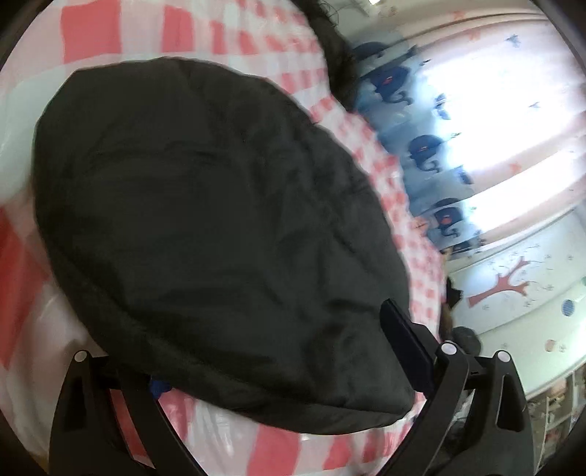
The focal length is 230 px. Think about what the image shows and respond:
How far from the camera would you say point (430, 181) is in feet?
3.573

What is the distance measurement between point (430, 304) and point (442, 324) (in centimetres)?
27.2

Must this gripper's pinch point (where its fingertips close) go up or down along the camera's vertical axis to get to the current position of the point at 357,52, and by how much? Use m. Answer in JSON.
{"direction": "up", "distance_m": 0.880}

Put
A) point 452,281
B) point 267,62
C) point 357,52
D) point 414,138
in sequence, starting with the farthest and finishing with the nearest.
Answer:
point 452,281, point 414,138, point 357,52, point 267,62

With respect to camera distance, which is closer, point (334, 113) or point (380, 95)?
point (334, 113)

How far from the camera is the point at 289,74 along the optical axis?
0.420 metres

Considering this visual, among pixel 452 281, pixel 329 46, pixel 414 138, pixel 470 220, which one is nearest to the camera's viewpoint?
pixel 329 46

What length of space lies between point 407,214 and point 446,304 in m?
0.697

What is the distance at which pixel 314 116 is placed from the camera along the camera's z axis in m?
0.538

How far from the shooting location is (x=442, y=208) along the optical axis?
120.2 cm

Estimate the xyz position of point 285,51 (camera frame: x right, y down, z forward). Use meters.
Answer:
(-0.012, -0.443, 0.397)

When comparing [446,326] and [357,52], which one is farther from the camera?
[446,326]

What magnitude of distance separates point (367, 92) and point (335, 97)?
0.907ft

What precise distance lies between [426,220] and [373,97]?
87.0 centimetres

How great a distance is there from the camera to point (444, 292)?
44.27 inches

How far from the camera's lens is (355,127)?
773mm

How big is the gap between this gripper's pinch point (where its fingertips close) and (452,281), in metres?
2.034

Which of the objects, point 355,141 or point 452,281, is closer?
point 355,141

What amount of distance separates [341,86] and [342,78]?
38 mm

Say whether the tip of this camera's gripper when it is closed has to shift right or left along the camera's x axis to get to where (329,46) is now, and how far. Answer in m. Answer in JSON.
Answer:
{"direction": "right", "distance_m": 0.139}

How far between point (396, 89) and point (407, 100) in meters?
0.075

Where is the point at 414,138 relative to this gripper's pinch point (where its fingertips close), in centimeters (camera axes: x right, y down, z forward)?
(63.4, -54.9, 82.1)

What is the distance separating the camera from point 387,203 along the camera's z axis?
2.579 ft

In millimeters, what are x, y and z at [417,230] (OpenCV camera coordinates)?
(737, -48, 1162)

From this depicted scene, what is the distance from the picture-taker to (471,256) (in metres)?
1.440

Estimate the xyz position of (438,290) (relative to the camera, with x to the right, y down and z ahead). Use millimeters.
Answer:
(833, 290, 1051)

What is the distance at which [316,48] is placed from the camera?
53.3 cm
